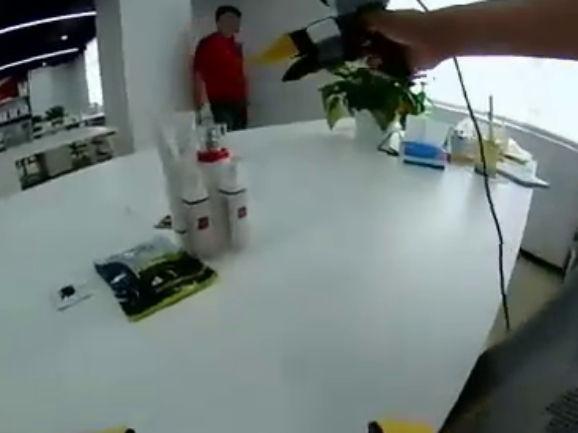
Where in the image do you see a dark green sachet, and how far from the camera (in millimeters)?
[150,276], 362 millimeters

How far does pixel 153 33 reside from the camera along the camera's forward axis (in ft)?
7.692

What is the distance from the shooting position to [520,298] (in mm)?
1502

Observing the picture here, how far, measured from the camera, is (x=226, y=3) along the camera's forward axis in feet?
9.923

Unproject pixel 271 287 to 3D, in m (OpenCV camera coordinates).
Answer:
(-0.018, 0.077, 0.357)

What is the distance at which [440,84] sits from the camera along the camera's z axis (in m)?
2.167

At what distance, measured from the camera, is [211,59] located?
256.7cm

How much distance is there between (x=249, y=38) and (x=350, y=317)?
3.326 meters

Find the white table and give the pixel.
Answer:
(358, 304)

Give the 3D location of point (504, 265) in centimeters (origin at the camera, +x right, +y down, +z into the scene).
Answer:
(32.5, 5.5, 41.9)

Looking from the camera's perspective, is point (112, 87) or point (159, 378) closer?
point (159, 378)

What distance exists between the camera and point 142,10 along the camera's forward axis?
2201 mm

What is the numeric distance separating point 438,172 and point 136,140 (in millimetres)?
2406

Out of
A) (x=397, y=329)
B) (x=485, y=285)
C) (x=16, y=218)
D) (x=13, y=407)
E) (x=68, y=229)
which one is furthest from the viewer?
(x=16, y=218)

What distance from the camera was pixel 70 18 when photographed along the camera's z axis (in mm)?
3500

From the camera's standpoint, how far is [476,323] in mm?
304

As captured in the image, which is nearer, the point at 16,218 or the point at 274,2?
the point at 16,218

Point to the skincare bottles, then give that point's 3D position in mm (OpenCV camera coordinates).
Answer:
[200, 202], at (-103, -18, 385)

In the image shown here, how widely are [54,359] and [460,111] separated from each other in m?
2.575

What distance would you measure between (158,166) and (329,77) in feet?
7.155
